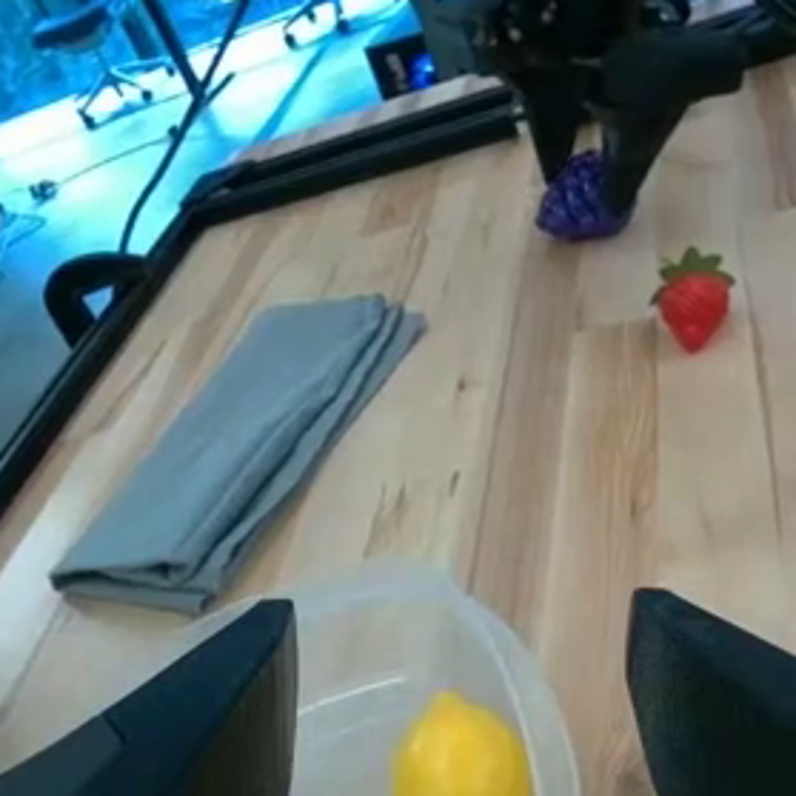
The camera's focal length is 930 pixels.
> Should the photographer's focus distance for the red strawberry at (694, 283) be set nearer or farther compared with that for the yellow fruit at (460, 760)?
Farther
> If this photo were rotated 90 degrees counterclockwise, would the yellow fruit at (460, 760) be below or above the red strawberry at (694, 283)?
Below
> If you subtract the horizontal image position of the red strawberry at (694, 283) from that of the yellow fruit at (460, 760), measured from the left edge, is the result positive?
No
